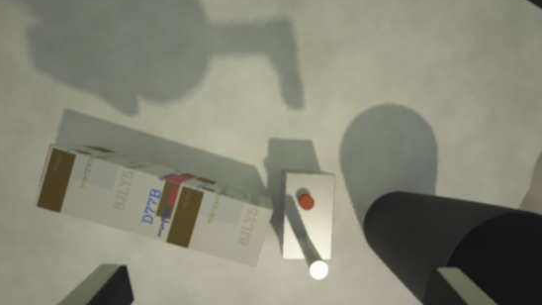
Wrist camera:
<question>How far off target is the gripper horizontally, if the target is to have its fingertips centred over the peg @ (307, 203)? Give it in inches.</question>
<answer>1.2 inches.</answer>
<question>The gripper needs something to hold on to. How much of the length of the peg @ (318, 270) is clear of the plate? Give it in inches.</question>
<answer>1.9 inches.</answer>
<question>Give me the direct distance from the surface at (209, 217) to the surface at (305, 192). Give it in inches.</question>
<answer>2.8 inches.</answer>
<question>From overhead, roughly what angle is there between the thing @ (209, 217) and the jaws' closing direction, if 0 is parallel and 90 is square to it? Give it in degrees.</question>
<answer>17 deg.</answer>
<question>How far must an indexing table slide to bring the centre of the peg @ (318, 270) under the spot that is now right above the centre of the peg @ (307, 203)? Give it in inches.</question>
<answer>1.2 inches.</answer>
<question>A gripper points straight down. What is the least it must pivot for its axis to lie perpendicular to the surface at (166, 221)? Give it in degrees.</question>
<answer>0 deg.</answer>
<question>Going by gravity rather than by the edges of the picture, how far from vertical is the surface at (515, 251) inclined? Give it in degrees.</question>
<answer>3 deg.</answer>
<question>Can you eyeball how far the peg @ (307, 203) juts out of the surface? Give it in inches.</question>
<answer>0.3 inches.</answer>
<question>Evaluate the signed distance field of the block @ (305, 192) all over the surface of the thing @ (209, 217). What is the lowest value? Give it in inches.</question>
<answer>0.3 inches.</answer>
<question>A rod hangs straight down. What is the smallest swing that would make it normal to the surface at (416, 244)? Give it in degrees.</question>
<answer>87 deg.</answer>
